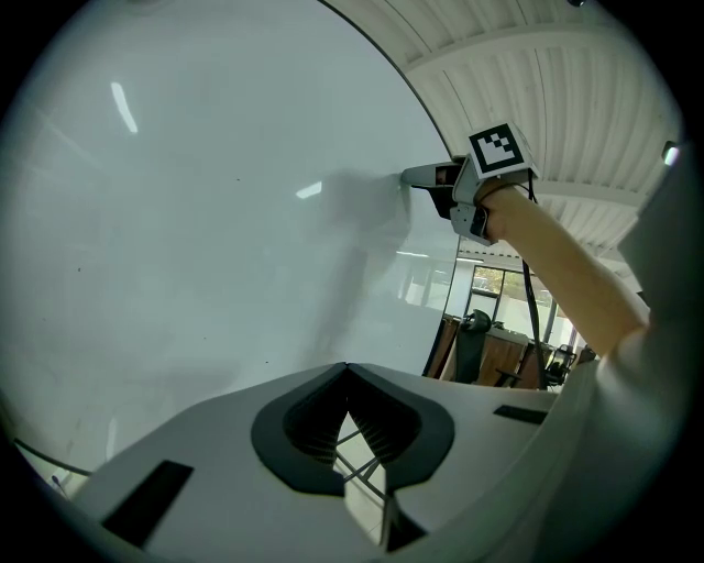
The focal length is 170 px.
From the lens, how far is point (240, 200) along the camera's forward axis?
0.129 meters

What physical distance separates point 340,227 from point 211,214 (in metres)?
0.146

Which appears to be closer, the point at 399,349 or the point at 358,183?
the point at 358,183

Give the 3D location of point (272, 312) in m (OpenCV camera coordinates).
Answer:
(-0.088, 0.036, 0.172)

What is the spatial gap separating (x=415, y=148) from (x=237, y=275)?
0.421 m

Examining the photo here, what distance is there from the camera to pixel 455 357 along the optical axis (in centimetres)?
104.5

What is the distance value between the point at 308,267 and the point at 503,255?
19.388 ft

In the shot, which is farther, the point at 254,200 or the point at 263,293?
the point at 263,293

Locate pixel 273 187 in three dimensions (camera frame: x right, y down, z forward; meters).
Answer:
(-0.079, -0.094, 0.147)

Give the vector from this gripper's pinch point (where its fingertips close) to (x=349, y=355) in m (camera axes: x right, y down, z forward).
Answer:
(-0.012, 0.078, 0.164)

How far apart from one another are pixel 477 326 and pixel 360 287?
1316 millimetres

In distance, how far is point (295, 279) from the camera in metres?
0.184

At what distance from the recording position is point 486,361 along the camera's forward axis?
1.423 metres

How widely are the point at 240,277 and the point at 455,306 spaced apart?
228.65 inches

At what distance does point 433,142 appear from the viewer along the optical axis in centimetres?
37.2

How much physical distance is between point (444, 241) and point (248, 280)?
54.7cm

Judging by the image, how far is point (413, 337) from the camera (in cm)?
44.8

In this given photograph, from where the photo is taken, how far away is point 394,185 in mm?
273

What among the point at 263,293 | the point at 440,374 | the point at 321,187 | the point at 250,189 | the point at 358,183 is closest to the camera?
the point at 250,189

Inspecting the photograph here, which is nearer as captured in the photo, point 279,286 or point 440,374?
point 279,286

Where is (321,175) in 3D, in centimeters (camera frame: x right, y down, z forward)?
(-3.6, -12.6, 17.9)

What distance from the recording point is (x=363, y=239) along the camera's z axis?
0.803 feet

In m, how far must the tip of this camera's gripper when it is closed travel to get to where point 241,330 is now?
0.129

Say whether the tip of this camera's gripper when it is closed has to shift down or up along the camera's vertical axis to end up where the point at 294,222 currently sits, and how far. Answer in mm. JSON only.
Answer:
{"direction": "up", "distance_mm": 116}

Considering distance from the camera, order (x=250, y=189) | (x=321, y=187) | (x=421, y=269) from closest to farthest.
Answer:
(x=250, y=189), (x=321, y=187), (x=421, y=269)

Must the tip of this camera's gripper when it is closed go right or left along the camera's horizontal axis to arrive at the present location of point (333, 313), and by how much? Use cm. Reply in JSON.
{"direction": "left", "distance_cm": 3.3}

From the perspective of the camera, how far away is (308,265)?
19.2cm
